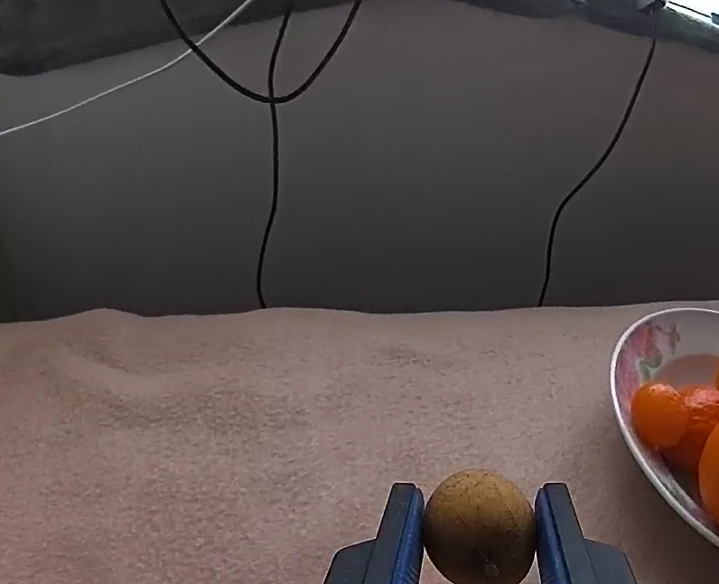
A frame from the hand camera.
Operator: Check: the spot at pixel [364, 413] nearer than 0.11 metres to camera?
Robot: no
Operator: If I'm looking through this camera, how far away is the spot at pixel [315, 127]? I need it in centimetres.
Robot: 37.6
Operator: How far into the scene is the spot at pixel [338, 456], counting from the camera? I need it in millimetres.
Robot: 223
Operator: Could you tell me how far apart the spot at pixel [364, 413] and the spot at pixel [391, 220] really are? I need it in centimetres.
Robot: 21.2
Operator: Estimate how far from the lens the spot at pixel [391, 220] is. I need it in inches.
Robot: 16.7
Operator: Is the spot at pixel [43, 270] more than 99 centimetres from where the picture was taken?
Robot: no
